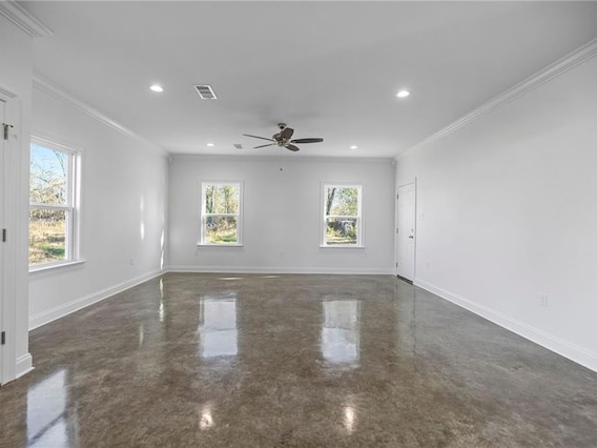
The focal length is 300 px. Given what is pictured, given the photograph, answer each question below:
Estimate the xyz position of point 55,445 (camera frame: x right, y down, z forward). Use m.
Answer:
(-1.34, 1.21, 1.59)

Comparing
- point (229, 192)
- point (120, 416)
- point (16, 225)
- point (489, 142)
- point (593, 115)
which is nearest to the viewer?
point (120, 416)

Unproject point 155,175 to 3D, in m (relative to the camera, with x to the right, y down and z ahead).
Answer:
(-3.07, -1.05, 6.25)

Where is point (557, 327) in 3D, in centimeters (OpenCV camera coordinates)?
(255, 102, 299)

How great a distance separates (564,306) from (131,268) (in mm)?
6130

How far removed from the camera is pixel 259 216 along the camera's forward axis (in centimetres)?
720

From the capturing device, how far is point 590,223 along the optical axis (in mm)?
2708

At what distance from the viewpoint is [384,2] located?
2116 mm

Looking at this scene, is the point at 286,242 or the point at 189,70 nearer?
the point at 189,70

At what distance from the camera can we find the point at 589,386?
236cm

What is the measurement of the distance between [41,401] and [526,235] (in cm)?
465

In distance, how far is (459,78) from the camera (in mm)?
3226

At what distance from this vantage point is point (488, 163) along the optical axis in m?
4.03

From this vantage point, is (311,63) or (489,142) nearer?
(311,63)

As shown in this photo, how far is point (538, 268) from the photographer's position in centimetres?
322

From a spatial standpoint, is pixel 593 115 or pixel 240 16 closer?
pixel 240 16

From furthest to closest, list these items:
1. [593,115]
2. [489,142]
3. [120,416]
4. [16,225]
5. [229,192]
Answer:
1. [229,192]
2. [489,142]
3. [593,115]
4. [16,225]
5. [120,416]

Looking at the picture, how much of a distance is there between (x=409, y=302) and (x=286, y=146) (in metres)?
3.19

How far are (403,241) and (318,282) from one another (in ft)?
7.16

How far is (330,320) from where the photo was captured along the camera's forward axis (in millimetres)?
3786

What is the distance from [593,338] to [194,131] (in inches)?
224

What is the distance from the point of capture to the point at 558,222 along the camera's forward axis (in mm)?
3009

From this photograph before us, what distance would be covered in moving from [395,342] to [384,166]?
506 centimetres
